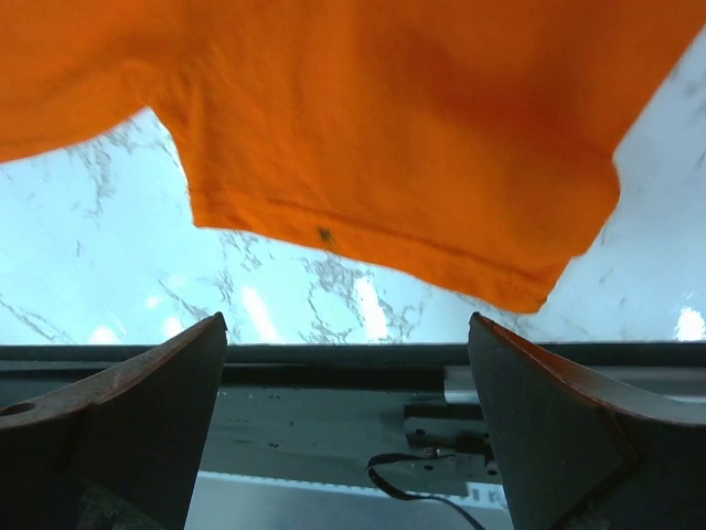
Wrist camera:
With the gripper at the image centre, which of its sides is more likely to bump the marble @ <106, 262>, right or left?
Answer: left
Moving the marble @ <106, 262> the greatest distance sideways to touch a side border, which border, left or right, would it touch?
Answer: right
